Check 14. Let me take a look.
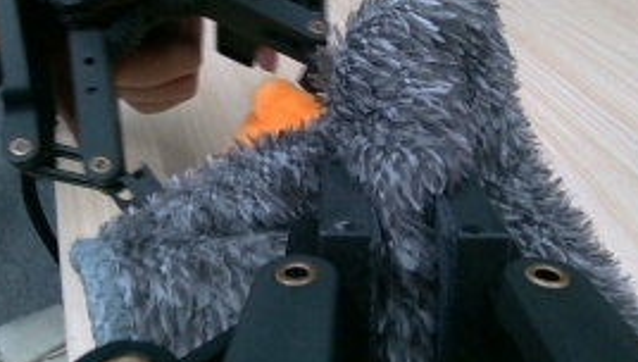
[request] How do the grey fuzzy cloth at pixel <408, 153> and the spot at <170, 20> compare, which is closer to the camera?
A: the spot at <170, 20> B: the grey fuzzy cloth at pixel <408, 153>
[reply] B
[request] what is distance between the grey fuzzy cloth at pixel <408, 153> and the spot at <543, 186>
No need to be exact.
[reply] 3 centimeters
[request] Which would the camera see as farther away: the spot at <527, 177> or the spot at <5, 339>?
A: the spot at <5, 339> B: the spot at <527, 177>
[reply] A
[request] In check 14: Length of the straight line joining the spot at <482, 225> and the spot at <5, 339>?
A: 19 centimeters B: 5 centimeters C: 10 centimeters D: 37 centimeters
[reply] D
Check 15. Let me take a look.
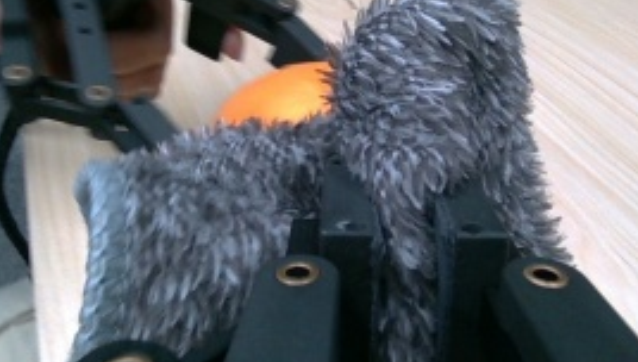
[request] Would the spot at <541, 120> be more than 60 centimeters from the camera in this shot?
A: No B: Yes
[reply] A
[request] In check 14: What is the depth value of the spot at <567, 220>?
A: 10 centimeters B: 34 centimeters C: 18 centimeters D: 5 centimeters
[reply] A
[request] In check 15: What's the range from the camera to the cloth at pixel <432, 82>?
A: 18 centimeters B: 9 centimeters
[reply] B
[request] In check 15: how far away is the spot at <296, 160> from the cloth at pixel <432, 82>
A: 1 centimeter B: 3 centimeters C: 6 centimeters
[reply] B
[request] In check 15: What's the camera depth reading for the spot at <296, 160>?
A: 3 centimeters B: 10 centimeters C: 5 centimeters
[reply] B
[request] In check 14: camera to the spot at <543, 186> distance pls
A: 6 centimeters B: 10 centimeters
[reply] B
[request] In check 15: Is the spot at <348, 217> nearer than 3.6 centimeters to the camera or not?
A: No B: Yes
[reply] A
